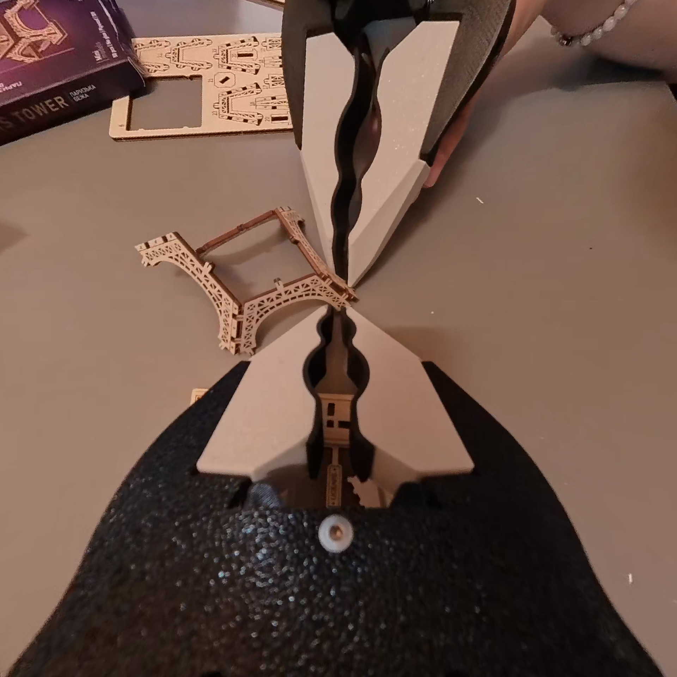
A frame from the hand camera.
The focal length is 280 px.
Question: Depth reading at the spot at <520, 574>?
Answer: Around 45 mm

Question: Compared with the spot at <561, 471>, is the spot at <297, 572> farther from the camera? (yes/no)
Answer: No

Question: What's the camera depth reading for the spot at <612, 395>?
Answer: Around 149 mm

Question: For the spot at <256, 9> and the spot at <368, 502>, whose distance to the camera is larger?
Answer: The spot at <256, 9>

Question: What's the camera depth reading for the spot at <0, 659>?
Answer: Around 113 mm

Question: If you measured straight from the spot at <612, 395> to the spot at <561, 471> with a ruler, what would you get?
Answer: Around 50 mm

